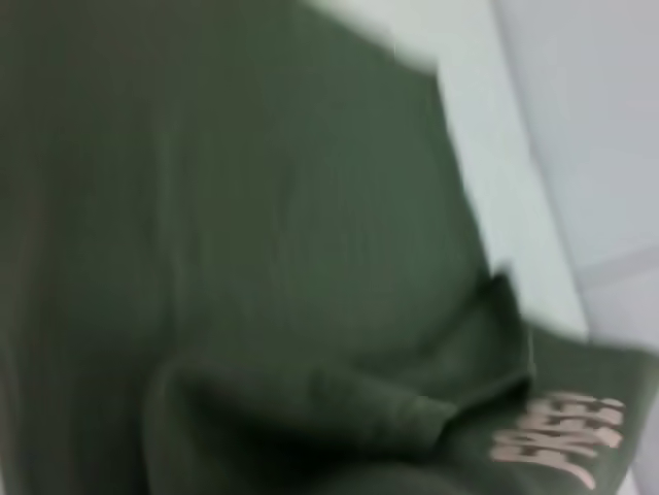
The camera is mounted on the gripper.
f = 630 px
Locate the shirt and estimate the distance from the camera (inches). (258, 259), 14.0 inches
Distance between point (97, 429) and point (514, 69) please approximately 34.3 inches
